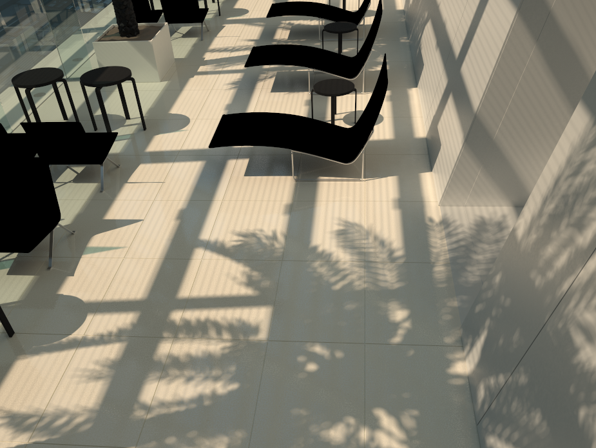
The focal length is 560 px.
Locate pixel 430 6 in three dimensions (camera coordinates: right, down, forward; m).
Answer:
(2.09, -3.35, 9.59)

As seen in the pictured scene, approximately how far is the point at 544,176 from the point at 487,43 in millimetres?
2535

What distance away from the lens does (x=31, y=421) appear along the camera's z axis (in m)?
4.07

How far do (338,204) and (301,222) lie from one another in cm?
54

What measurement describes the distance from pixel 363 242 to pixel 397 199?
0.93 metres

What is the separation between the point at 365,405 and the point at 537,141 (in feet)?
11.1

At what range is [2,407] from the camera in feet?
13.8

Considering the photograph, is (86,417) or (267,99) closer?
(86,417)

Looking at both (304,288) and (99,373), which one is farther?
(304,288)

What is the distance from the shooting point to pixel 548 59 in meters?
5.43

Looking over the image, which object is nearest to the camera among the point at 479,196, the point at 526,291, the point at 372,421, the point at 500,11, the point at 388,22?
the point at 526,291

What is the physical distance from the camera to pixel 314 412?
4.03 meters

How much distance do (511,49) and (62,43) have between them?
24.8 feet

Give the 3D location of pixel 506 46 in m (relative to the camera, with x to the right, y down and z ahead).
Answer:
(1.87, -1.56, 5.41)

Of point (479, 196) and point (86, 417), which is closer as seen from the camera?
point (86, 417)

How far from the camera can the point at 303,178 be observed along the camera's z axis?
7.01 m

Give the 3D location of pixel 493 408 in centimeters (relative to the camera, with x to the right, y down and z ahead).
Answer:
(133, 124, 367)

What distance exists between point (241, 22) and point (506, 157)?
8199mm

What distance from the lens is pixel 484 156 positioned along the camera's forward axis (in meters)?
5.98

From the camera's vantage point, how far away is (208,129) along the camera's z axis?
8.32 meters

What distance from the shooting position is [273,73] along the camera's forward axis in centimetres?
1004

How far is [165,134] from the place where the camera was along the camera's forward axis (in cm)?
824

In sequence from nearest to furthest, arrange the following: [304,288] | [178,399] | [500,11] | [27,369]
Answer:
[178,399], [27,369], [304,288], [500,11]
